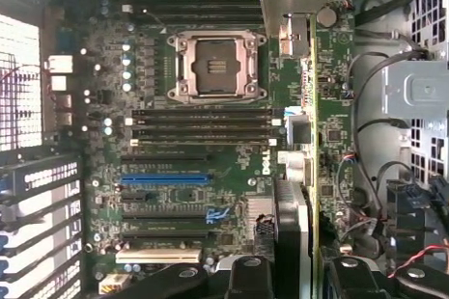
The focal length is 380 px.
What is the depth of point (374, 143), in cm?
41.4
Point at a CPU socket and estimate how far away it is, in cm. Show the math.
Location: (216, 62)
Edge pixels: (175, 67), (257, 67)
Size in the image = 257 − 175 = 82 px
Physical size ≈ 8.4 cm
Depth = focal length × physical size ÷ size in the image = 380 × 8.4 ÷ 82 = 38.9 cm
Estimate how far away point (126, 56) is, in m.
0.393
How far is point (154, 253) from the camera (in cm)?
39.5
